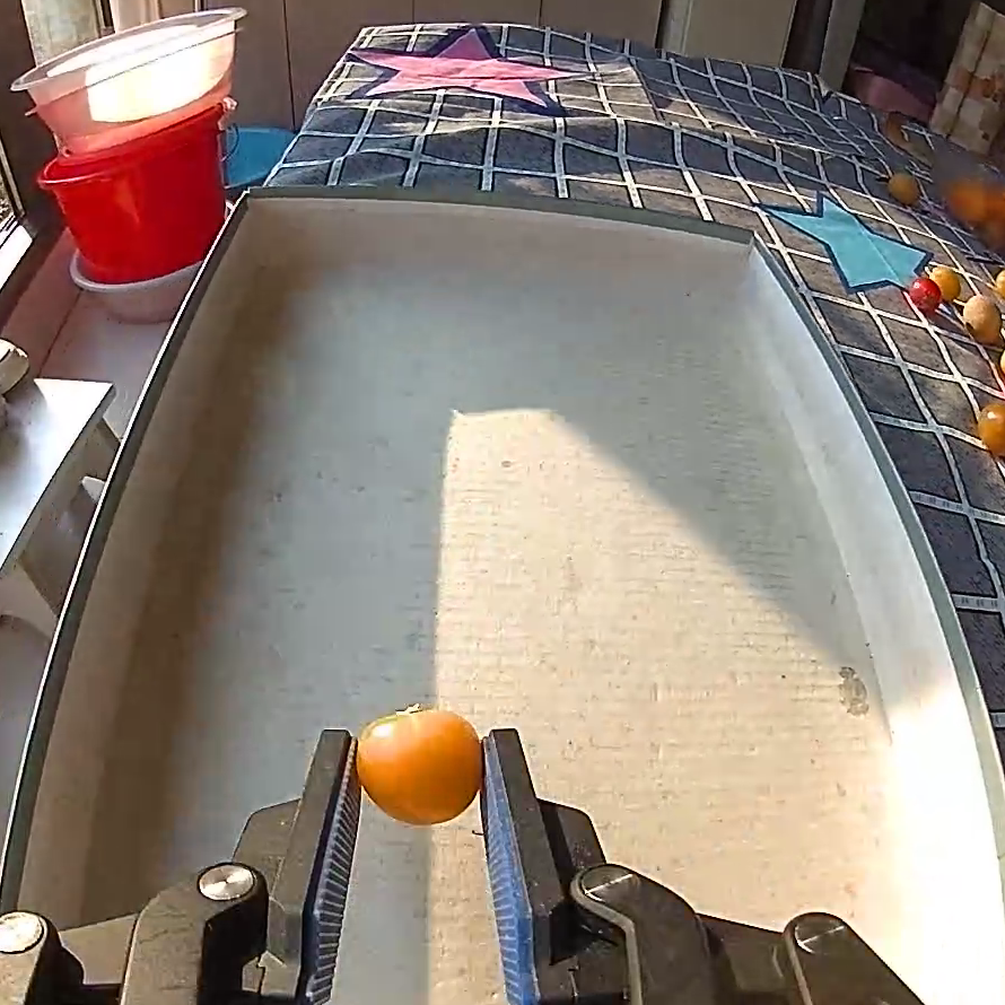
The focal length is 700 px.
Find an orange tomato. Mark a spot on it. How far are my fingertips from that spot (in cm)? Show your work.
Where the fingertips would meet: at (419, 753), depth: about 13.1 cm
Orange tomato: at (419, 765), depth: about 11.2 cm
Ahead = object depth - fingertip depth = 11.2 - 13.1 = -1.9 cm
Right of the fingertips: about 0.0 cm
Down from the fingertips: about -0.3 cm
Distance = sqrt(ahead^2 + right^2 + down^2) = sqrt((-1.9)^2 + 0.0^2 + (-0.3)^2) = 1.9 cm
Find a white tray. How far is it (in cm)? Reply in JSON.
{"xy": [807, 431], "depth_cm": 20.9}
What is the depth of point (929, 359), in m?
0.257
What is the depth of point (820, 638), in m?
0.171
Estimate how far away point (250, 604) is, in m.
0.172
